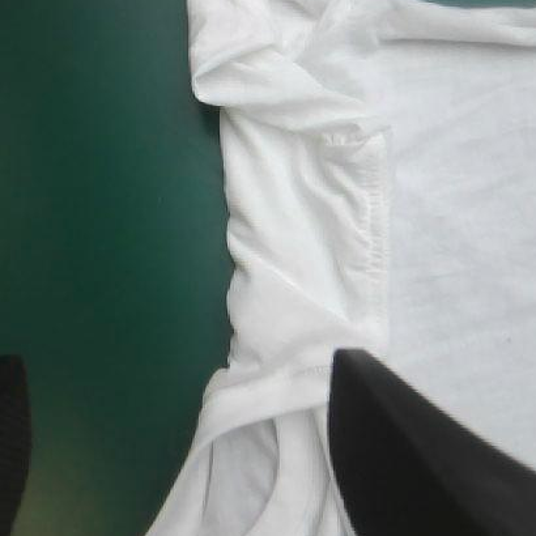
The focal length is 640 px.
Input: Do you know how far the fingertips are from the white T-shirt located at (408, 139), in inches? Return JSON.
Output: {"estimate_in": 10.6}
